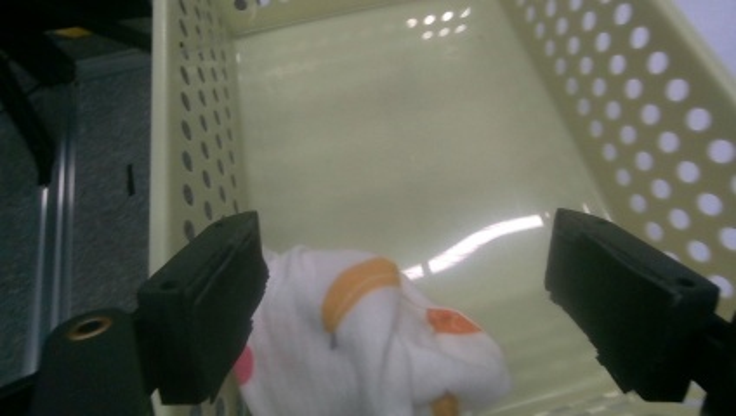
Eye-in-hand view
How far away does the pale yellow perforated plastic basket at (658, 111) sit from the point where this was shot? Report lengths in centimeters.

16.2 centimeters

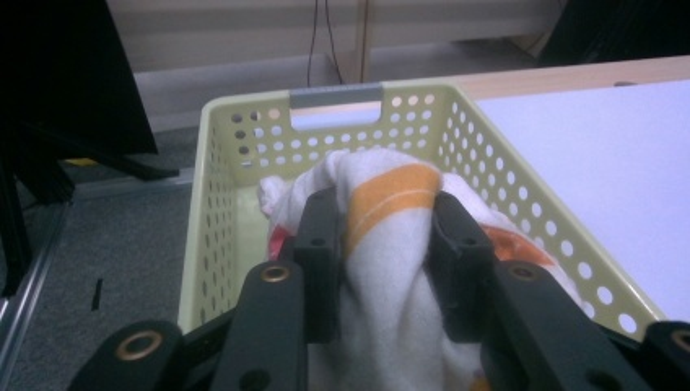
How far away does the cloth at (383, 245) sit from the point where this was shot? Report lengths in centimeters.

8.5 centimeters

